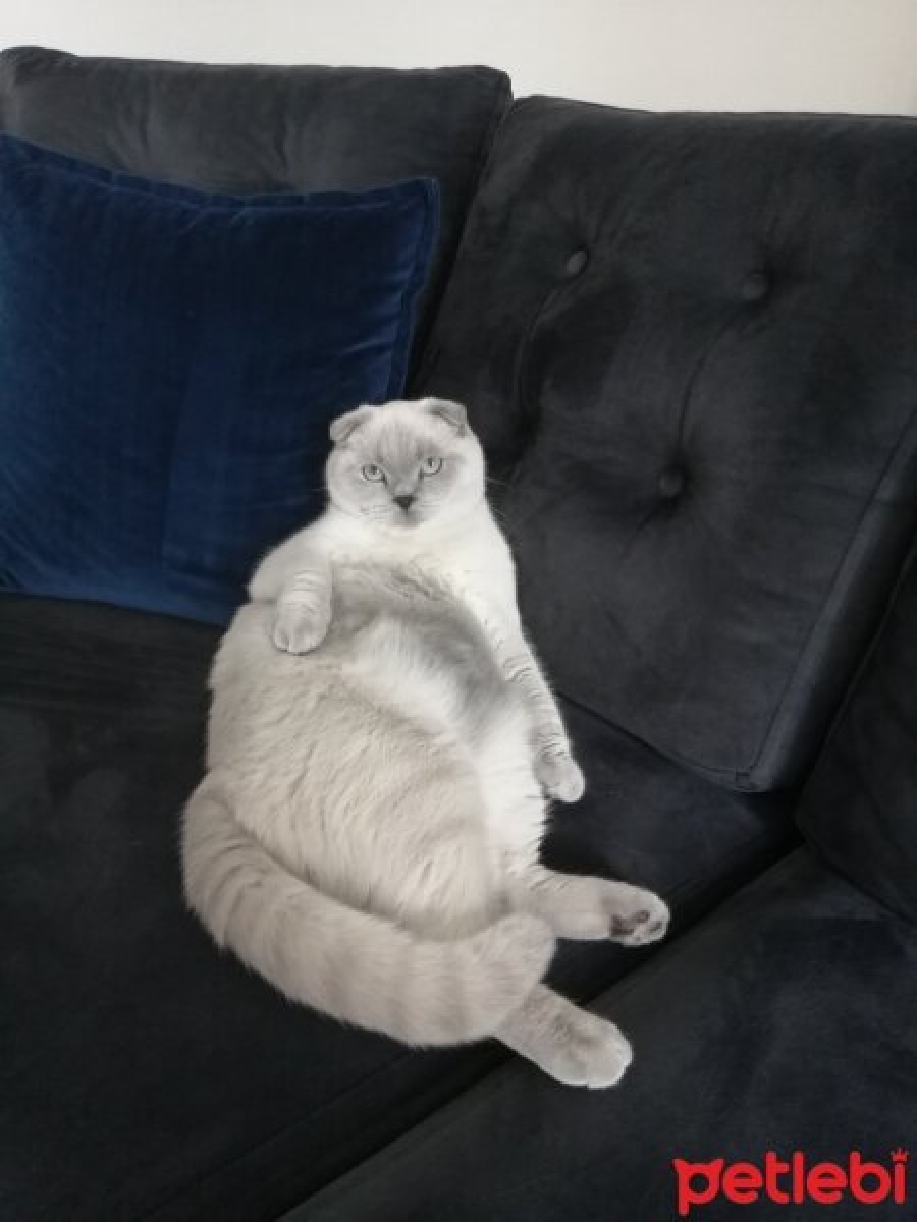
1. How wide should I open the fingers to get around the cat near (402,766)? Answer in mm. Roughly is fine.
About 243 mm
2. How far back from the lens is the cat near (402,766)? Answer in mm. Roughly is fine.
About 806 mm
